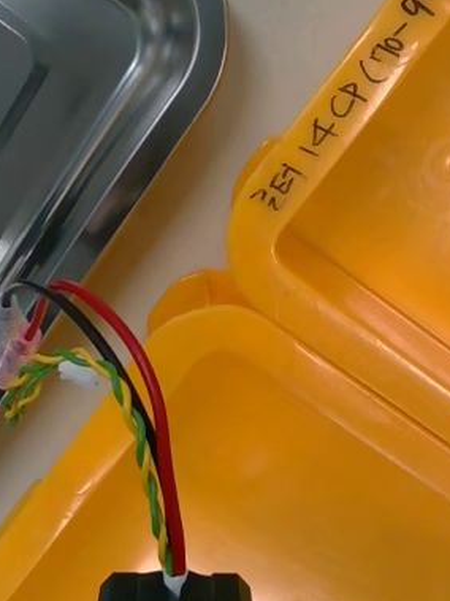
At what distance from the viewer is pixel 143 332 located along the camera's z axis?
255mm

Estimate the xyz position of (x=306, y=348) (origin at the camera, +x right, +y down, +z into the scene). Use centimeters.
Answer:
(2.4, 1.4, 19.0)

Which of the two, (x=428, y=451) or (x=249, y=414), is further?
(x=249, y=414)

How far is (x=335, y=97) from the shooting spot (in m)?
0.17

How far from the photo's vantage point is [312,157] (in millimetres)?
171

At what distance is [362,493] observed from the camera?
0.29 m

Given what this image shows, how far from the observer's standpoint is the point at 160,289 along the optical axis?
250mm

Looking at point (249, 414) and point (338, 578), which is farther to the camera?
point (338, 578)

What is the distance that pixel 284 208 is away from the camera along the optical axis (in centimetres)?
17.5

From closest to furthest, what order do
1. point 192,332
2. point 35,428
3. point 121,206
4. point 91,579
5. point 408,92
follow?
point 192,332 < point 121,206 < point 408,92 < point 35,428 < point 91,579

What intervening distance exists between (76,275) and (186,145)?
6.4 cm

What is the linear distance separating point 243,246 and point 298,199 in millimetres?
20

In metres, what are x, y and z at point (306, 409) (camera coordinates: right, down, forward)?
(0.034, 0.047, 0.271)

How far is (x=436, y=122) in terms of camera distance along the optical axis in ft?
0.78

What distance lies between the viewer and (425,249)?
9.92 inches

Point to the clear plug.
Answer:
[18, 341]

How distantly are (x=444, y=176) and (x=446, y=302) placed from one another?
0.167 feet

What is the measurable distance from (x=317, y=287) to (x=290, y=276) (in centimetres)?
1.2
